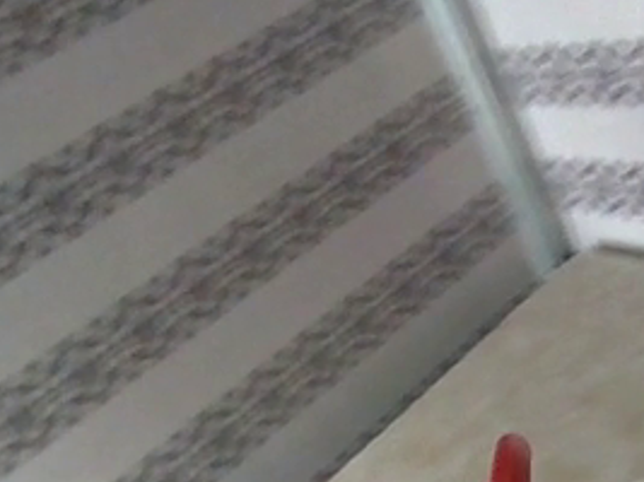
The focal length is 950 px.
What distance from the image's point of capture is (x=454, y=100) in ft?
3.237

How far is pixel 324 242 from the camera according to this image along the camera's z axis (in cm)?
93.4

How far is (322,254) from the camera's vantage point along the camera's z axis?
934 mm

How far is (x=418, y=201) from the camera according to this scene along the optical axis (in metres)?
0.981

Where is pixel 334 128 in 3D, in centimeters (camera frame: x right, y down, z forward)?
(1.4, -10.8, 92.2)

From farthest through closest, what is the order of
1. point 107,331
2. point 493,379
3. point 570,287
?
point 570,287 → point 493,379 → point 107,331

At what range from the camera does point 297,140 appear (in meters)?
0.905

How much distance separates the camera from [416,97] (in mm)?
965

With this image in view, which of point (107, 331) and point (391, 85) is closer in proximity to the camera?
point (107, 331)

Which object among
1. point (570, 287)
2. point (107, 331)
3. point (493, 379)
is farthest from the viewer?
point (570, 287)

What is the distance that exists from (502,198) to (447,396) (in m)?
0.248

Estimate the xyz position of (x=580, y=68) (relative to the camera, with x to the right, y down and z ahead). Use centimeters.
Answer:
(24.7, -16.6, 88.1)

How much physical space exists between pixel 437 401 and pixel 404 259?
155 millimetres

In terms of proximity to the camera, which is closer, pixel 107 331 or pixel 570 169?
pixel 107 331

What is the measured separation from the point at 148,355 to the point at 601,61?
0.485 meters

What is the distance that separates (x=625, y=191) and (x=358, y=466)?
1.239ft

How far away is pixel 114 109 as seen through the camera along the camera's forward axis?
0.818 metres

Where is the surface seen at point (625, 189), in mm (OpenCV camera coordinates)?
(307, -53, 926)

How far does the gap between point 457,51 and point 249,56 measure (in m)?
0.228

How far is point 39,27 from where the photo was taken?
0.780 metres

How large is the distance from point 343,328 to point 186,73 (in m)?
0.292

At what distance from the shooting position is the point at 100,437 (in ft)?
2.781
